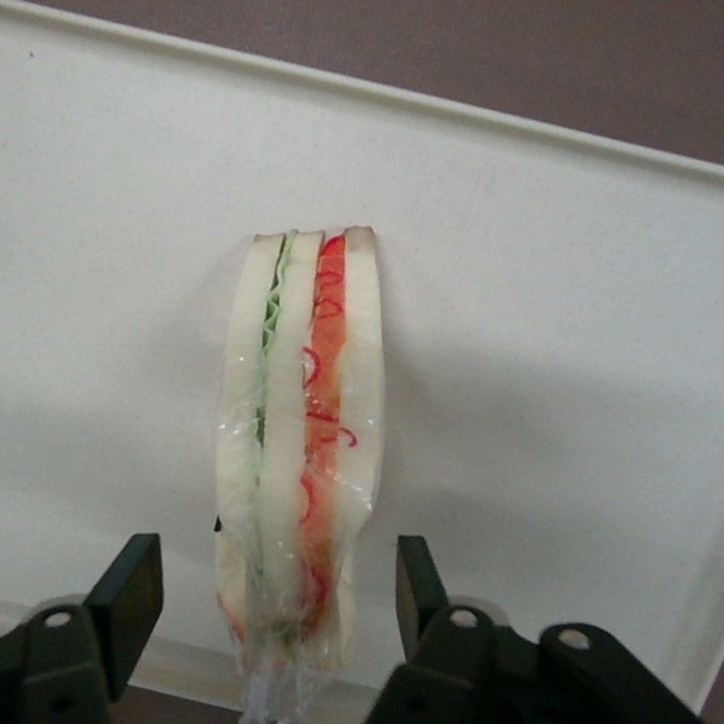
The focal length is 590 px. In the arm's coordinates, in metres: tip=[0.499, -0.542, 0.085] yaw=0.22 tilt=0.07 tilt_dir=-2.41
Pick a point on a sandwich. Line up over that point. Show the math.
Sandwich: pixel (299, 453)
Going straight down, the gripper lands at: (282, 557)
Error right in the picture: about 0.004 m
Error up in the picture: about 0.028 m
Picture right, in the arm's axes = (cos(yaw), sin(yaw)) = (cos(0.22), sin(0.22)) = (0.976, 0.218)
Picture up, in the arm's axes = (-sin(yaw), cos(yaw)) = (-0.218, 0.976)
Move = error right * picture right + error up * picture up = 0.004 * (0.976, 0.218) + 0.028 * (-0.218, 0.976) = (-0.002, 0.028) m
Goal = tip + move = (0.499, -0.542) + (-0.002, 0.028) = (0.497, -0.514) m
Length of the move = sqrt((-0.002)^2 + 0.028^2) = 0.028 m
Lined up before moving (within 0.02 m)? 0.028 >= 0.02, so no
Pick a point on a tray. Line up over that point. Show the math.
Tray: pixel (20, 227)
Going straight down, the gripper lands at: (282, 557)
Error right in the picture: about -0.112 m
Error up in the picture: about 0.095 m
Picture right, in the arm's axes = (cos(yaw), sin(yaw)) = (cos(0.22), sin(0.22)) = (0.976, 0.218)
Picture up, in the arm's axes = (-sin(yaw), cos(yaw)) = (-0.218, 0.976)
Move = error right * picture right + error up * picture up = -0.112 * (0.976, 0.218) + 0.095 * (-0.218, 0.976) = (-0.130, 0.068) m
Goal = tip + move = (0.499, -0.542) + (-0.130, 0.068) = (0.369, -0.474) m
Length of the move = sqrt((-0.130)^2 + 0.068^2) = 0.147 m
Lined up before moving (within 0.02 m)? 0.147 >= 0.02, so no
